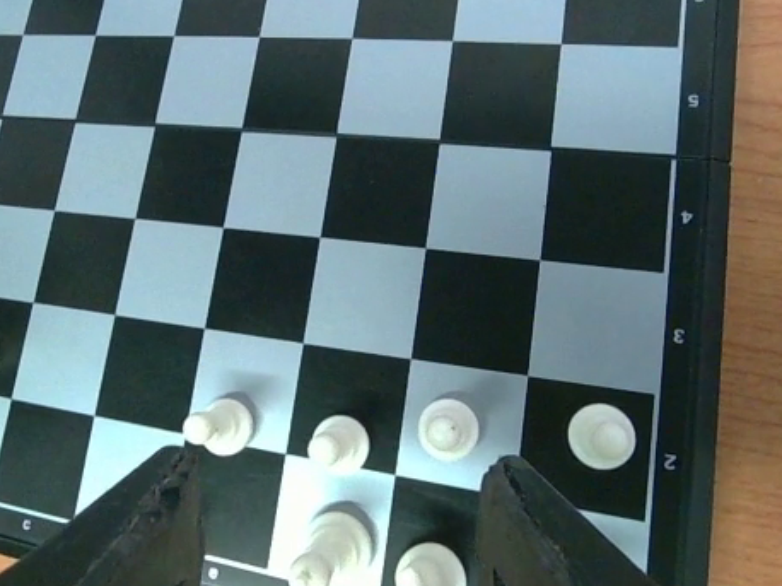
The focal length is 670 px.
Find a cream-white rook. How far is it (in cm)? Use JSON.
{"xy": [601, 434], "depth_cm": 16.5}
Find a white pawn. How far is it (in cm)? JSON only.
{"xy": [222, 427], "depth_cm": 18.1}
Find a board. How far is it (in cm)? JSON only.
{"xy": [313, 132], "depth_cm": 20.8}
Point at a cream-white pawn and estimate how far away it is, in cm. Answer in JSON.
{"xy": [431, 580], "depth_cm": 15.7}
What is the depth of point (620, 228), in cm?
18.1
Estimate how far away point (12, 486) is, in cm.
20.9
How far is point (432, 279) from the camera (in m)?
0.190
